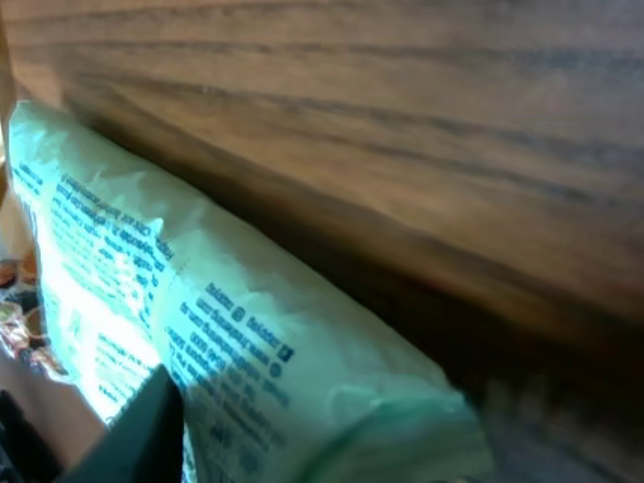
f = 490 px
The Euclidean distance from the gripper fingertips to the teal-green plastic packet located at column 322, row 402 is 3.4 cm.
